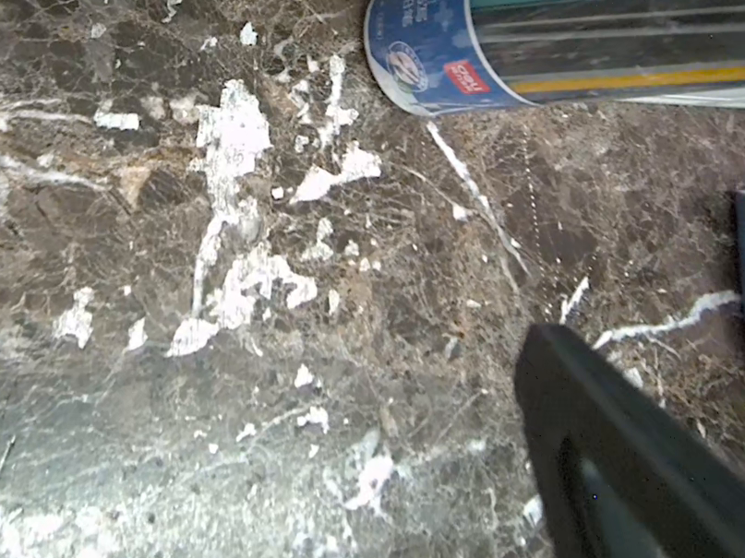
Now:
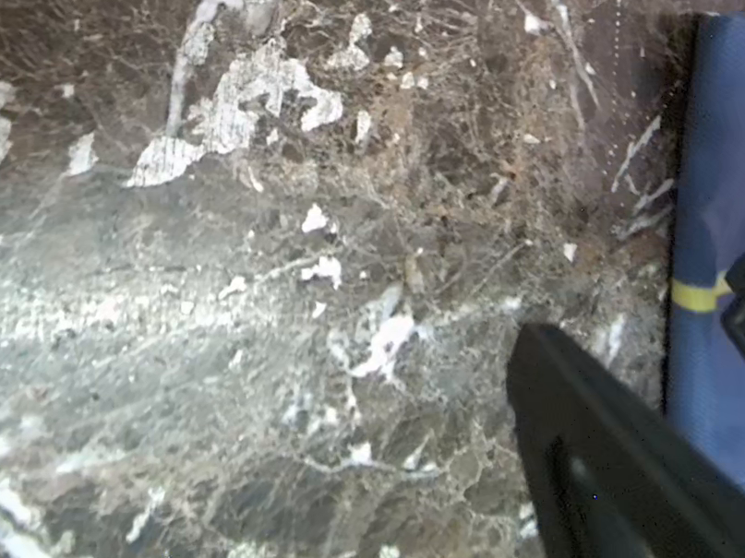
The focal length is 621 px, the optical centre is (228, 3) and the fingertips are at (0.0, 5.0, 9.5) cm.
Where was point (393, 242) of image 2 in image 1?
[368, 393]
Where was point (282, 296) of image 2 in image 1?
[283, 439]
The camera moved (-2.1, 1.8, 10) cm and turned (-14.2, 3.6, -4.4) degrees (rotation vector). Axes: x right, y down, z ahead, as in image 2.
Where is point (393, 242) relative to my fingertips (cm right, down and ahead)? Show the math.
In image 1: (368, 393)
Lens distortion: small
Corrected for the turn = (368, 393) rotated by (14.2, -3.6, 4.4) degrees = (293, 208)
Disparity in x = 293 - 393 = -100 px
Pixels from centre = 293 - 228 = 65 px
Depth = (focal length · move right - pixels from centre · move ahead) / disparity = (621 · (-2.1) - 65 · 10) / (-100) = (-1304.1 - 650) / (-100) = -1954.1 / (-100) = 19.5 cm
Right of the camera ≈ 5.2 cm
Down from the camera ≈ 7.0 cm
Offset = (right, down, depth) - fingertips = (5.2, 7.0, 19.5) - (0.0, 5.0, 9.5) = (5.2, 2.0, 10.0) cm
If I closed now, would that point be between the fingertips? no
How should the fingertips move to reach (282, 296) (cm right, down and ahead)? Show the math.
In image 1: (283, 439)
Lens distortion: small
Corrected for the turn = (283, 439) rotated by (14.2, -3.6, 4.4) degrees = (215, 240)
Disparity in x = 215 - 282 = -67 px
Pixels from centre = 215 - 228 = -13 px
Depth = (focal length · move right - pixels from centre · move ahead) / disparity = (621 · (-2.1) - (-13) · 10) / (-67) = (-1304.1 - (-130)) / (-67) = -1174.1 / (-67) = 17.5 cm
Right of the camera ≈ 1.5 cm
Down from the camera ≈ 7.7 cm
Offset = (right, down, depth) - fingertips = (1.5, 7.7, 17.5) - (0.0, 5.0, 9.5) = (1.5, 2.7, 8.0) cm
If I closed now, would that point be between the fingertips? no
